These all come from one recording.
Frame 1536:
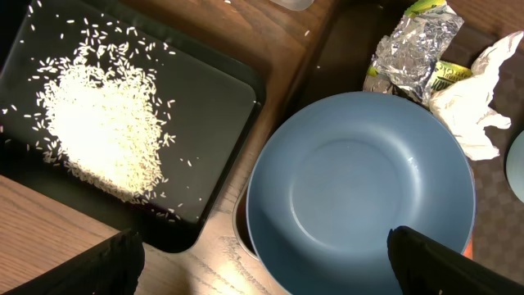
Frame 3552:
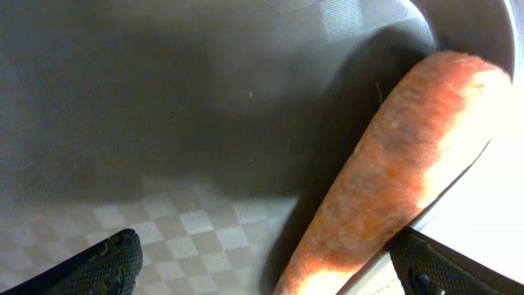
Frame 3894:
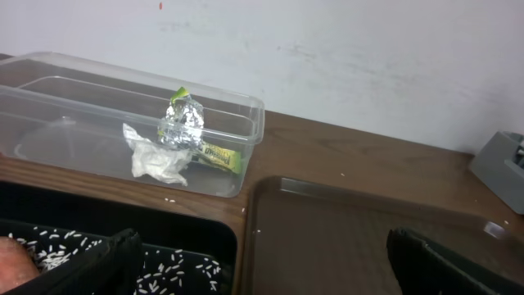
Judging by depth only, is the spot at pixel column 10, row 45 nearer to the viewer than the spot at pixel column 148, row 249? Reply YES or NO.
NO
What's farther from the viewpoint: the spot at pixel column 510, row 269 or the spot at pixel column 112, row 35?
spot at pixel column 112, row 35
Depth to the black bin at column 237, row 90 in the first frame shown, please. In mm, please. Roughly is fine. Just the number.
271
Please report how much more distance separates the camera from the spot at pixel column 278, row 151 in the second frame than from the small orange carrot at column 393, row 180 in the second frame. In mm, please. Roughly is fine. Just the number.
21
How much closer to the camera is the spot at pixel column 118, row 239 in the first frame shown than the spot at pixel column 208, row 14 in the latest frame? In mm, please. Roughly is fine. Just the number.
439
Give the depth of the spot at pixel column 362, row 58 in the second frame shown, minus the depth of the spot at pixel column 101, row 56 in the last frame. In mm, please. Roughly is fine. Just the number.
-477
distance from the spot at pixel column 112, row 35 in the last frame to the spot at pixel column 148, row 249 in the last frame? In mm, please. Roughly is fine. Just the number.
477
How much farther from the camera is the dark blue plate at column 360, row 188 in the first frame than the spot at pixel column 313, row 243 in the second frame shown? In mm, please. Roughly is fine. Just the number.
177
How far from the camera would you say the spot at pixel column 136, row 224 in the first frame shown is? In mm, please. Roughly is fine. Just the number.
269
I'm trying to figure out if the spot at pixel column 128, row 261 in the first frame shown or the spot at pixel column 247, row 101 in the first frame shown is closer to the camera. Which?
spot at pixel column 128, row 261 in the first frame shown
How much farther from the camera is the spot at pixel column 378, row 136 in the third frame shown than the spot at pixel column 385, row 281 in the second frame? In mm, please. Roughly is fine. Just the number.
516
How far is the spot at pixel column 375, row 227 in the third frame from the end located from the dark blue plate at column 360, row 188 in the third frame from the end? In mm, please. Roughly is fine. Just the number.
45
